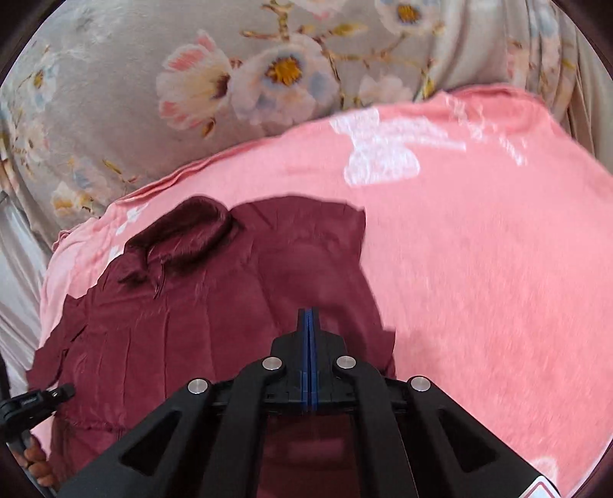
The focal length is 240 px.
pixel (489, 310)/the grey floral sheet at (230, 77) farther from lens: The grey floral sheet at (230, 77)
